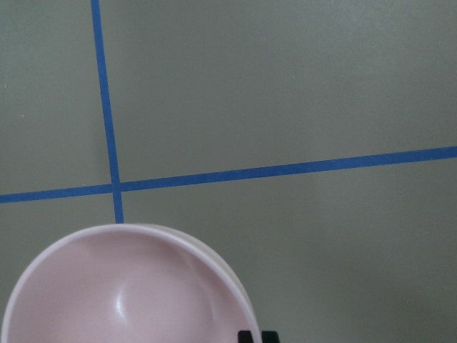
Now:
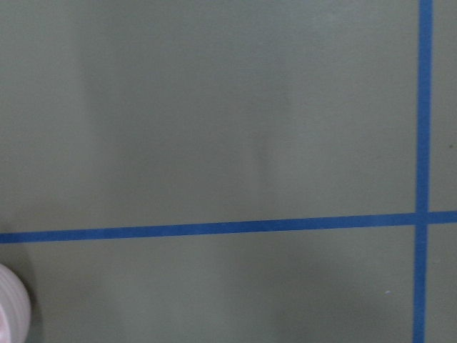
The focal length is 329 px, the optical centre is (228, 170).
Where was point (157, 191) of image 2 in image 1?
[271, 135]
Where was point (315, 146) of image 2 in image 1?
[419, 83]
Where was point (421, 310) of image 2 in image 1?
out of view
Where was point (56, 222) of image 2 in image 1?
[179, 169]
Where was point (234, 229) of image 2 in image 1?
[344, 165]
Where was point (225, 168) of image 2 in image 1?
[333, 110]
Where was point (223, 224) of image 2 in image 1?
[333, 161]
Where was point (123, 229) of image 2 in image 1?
[239, 172]
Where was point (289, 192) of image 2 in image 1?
[396, 128]
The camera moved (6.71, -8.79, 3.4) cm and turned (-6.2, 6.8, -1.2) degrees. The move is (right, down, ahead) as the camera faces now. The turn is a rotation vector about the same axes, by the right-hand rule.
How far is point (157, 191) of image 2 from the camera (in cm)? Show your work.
In image 1: (271, 135)
Lens distortion: small
With the camera's turn undone = (271, 135) rotated by (6.2, -6.8, 1.2) degrees = (233, 99)
Disparity in y = 99 - 191 = -92 px
Pixels from centre = 99 - 170 = -71 px
Depth = (focal length * move down - pixels from centre * move ahead) / disparity = (329 * (-8.79) - (-71) * 3.4) / (-92) = (-2891.91 - (-241.4)) / (-92) = -2650.51 / (-92) = 28.8 cm
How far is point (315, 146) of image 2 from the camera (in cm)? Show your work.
In image 1: (419, 83)
Lens distortion: small
With the camera's turn undone = (419, 83) rotated by (6.2, -6.8, 1.2) degrees = (377, 54)
Disparity in y = 54 - 146 = -92 px
Pixels from centre = 54 - 170 = -116 px
Depth = (focal length * move down - pixels from centre * move ahead) / disparity = (329 * (-8.79) - (-116) * 3.4) / (-92) = (-2891.91 - (-394.4)) / (-92) = -2497.51 / (-92) = 27.1 cm
